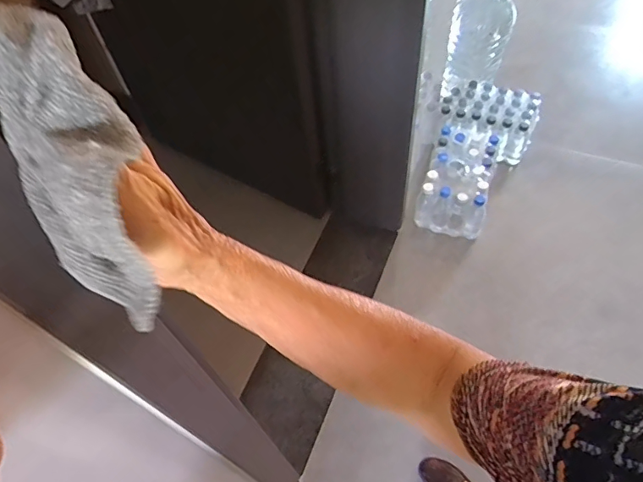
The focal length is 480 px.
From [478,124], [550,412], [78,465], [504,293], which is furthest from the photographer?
[478,124]

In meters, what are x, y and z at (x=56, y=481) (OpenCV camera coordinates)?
(-0.621, 0.563, 1.113)

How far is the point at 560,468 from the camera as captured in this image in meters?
0.240

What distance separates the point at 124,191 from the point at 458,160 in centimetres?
137.8

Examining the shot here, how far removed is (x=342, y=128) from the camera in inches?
52.07

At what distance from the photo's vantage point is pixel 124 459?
3.803 feet

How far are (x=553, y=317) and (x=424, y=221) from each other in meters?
0.475

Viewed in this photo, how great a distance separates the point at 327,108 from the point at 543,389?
1.096 meters

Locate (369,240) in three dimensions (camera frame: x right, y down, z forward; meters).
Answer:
(0.149, -0.002, 1.476)

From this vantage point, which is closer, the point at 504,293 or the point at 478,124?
the point at 504,293

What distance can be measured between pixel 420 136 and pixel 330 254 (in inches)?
23.24

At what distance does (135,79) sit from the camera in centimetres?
161.6

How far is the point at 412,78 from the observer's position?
1131mm

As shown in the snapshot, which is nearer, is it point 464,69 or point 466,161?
point 466,161

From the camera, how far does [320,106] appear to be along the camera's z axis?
1.272 meters

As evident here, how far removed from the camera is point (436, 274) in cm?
158.4

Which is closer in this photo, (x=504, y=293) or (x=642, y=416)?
(x=642, y=416)

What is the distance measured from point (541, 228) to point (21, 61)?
1571 mm

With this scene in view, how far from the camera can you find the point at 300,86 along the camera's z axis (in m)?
1.253

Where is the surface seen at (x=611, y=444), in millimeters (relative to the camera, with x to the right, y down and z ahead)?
(136, 96, 224)

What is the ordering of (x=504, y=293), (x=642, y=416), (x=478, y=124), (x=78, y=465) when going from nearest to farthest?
(x=642, y=416), (x=78, y=465), (x=504, y=293), (x=478, y=124)

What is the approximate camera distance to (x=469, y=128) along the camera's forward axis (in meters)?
1.614

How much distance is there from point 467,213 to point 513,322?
343mm
